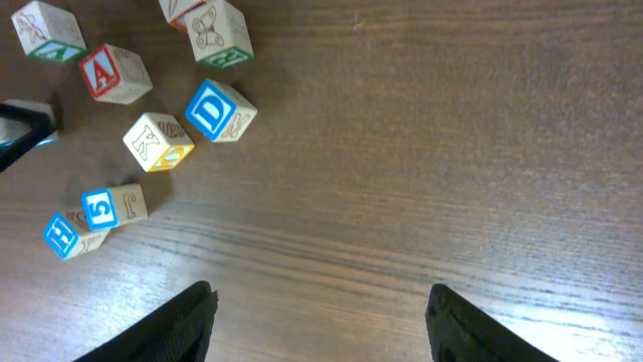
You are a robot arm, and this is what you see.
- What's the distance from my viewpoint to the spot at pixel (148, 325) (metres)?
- I'd estimate 0.066 metres.
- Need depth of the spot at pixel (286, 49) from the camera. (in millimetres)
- 229 millimetres or so.
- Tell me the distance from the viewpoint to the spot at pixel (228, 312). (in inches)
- Close to 10.5 inches.
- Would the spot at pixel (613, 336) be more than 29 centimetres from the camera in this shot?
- no
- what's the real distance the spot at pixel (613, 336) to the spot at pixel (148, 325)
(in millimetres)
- roughly 259 millimetres
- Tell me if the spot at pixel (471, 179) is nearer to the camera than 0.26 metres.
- yes
